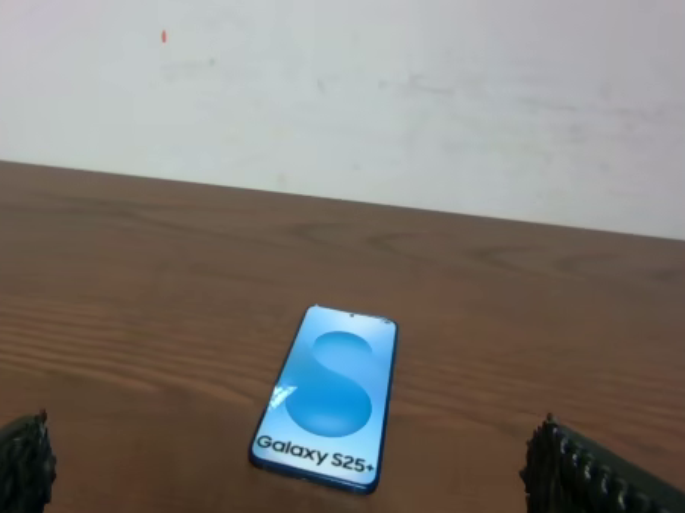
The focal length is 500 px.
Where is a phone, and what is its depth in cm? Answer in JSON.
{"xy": [318, 439], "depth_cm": 29.1}
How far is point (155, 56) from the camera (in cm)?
54.5
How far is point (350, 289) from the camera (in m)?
0.45
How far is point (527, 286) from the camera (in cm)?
47.6
